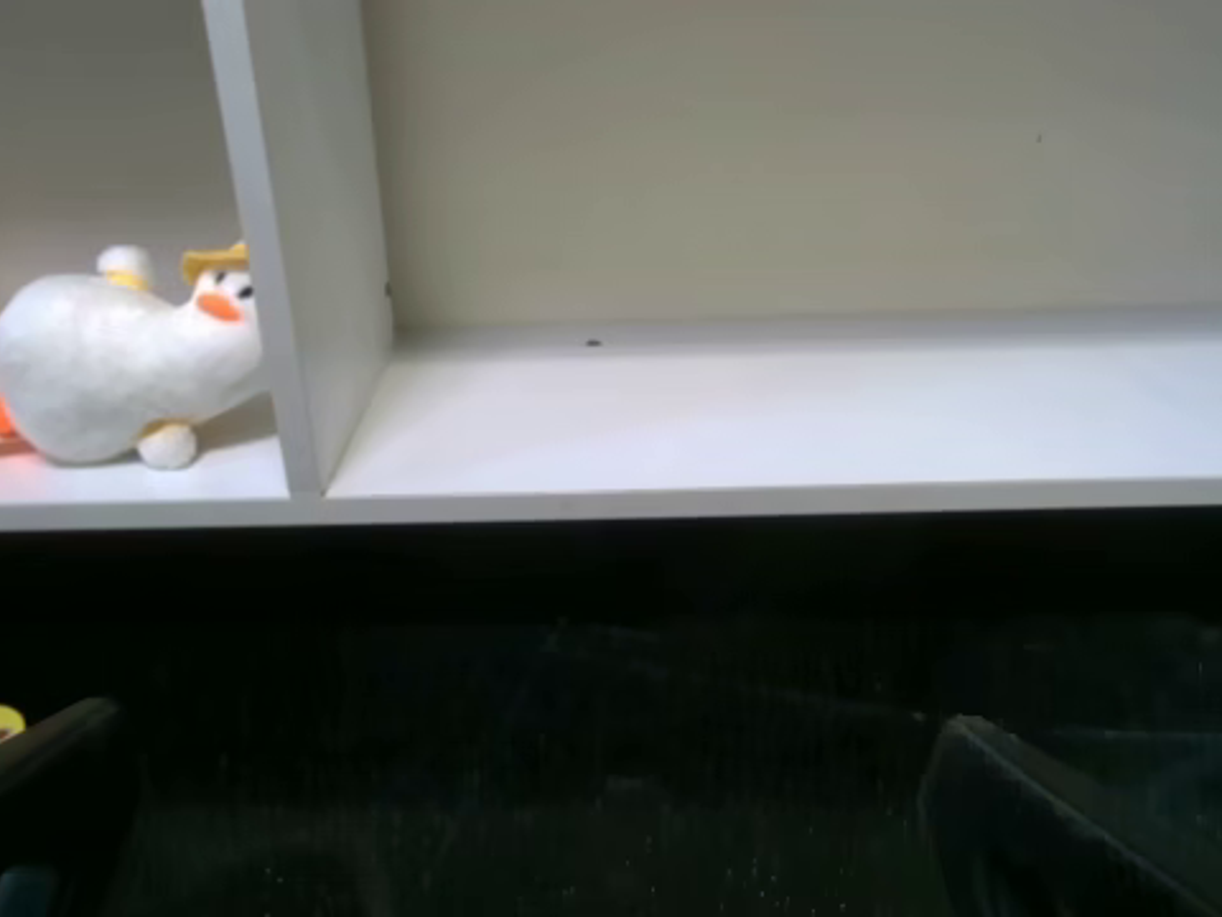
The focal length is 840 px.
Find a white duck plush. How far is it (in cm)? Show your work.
Pixel: (118, 365)
Edge pixels: (66, 277), (70, 463)
Size in the image = √((70 - 66)² + (463 - 277)²) = 186 px
Real size ≈ 7.6 cm
Distance from the camera = focal length · real size / size in the image = 840 · 7.6 / 186 = 34.3 cm
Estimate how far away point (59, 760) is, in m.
0.08
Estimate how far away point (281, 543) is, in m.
0.47
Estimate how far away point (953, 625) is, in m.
0.38
